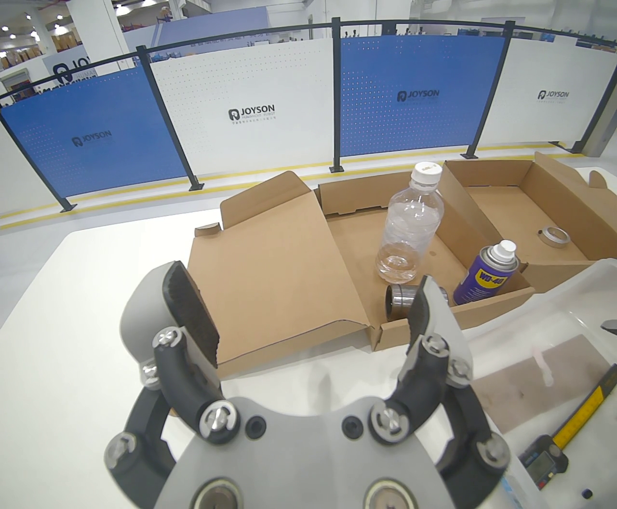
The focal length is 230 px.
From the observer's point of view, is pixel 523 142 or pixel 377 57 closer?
pixel 377 57

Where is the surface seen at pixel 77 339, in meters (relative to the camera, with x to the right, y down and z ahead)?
(-0.364, 0.122, 0.349)

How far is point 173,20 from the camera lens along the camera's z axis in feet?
5.637

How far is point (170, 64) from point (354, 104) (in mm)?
1481

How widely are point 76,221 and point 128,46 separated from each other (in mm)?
1645

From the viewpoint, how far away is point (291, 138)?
82.86 inches

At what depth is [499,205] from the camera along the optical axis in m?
0.484

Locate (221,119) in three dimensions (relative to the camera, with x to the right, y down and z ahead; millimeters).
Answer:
(-701, -1240, 1944)

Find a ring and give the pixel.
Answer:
[555,236]

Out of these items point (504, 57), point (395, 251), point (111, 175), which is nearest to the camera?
point (395, 251)

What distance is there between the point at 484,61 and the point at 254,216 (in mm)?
2570

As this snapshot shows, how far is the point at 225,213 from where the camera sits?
1.548 feet

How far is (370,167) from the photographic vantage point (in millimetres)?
2244

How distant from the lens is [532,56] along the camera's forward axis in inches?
65.77

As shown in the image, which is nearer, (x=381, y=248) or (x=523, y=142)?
(x=381, y=248)

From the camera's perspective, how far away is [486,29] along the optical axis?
1.626 m

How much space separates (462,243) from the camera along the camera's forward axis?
374mm

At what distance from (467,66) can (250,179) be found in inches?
82.92
